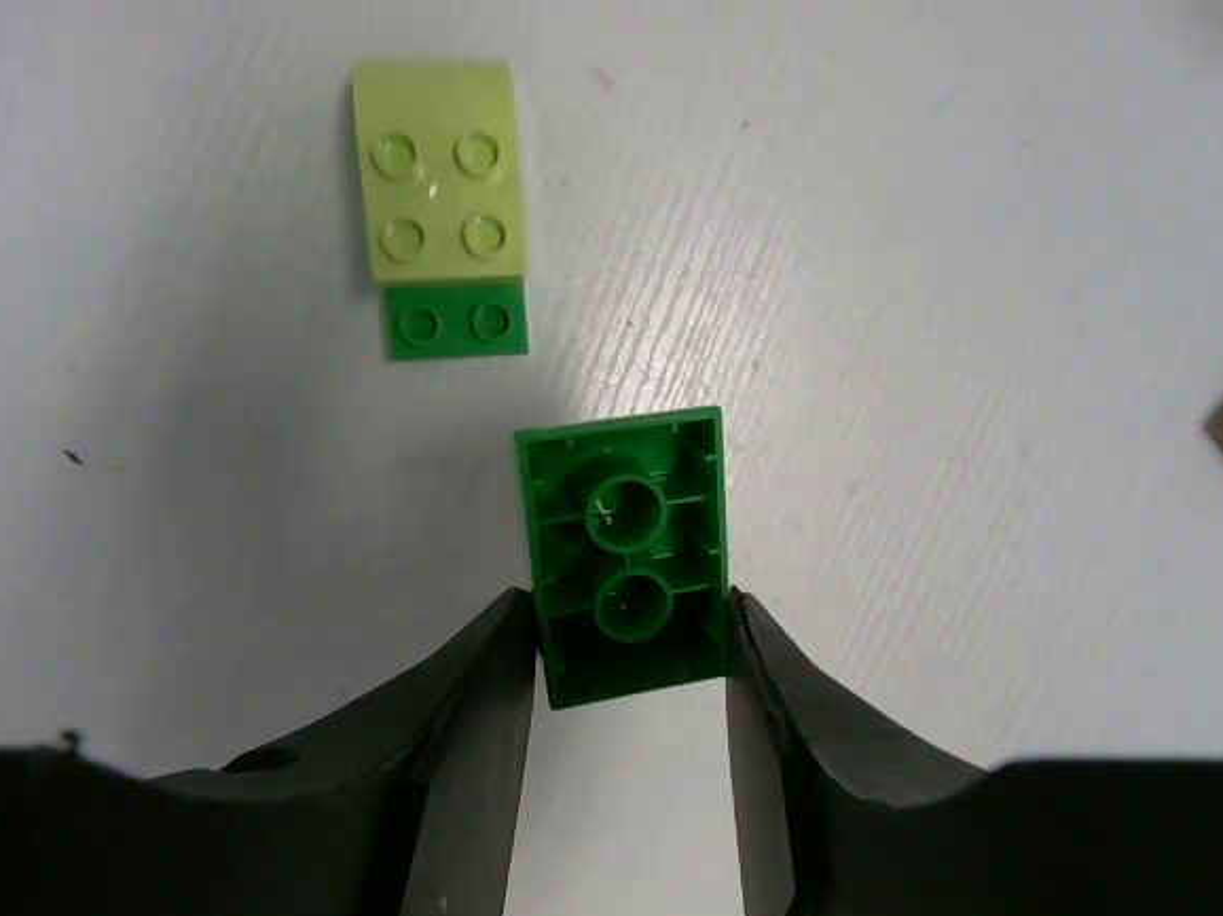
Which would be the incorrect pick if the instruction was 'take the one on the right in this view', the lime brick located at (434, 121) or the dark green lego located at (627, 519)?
the lime brick

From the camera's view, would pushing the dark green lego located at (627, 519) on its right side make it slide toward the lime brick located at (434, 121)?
yes

